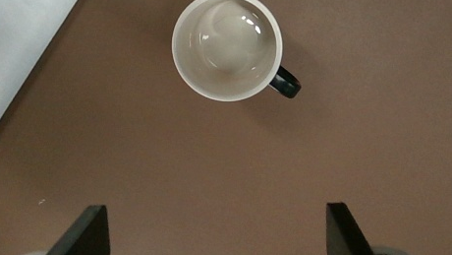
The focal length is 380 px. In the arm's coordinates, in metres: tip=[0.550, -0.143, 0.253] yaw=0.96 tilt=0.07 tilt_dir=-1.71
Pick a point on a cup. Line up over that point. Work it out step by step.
Cup: pixel (226, 34)
Where the gripper would land: (246, 91)
Error right in the image ≈ -0.020 m
Error up in the image ≈ 0.062 m
Image right, in the arm's axes = (cos(yaw), sin(yaw)) = (cos(0.96), sin(0.96)) = (0.574, 0.819)
Image up, in the arm's axes = (-sin(yaw), cos(yaw)) = (-0.819, 0.574)
Move = error right × image right + error up × image up = -0.020 × (0.574, 0.819) + 0.062 × (-0.819, 0.574) = (-0.062, 0.019) m
Goal = tip + move = (0.550, -0.143) + (-0.062, 0.019) = (0.488, -0.124) m
Distance to move = √((-0.062)² + 0.019²) = 0.065 m
Lined up already (within 0.02 m)? 0.065 ≥ 0.02, so no
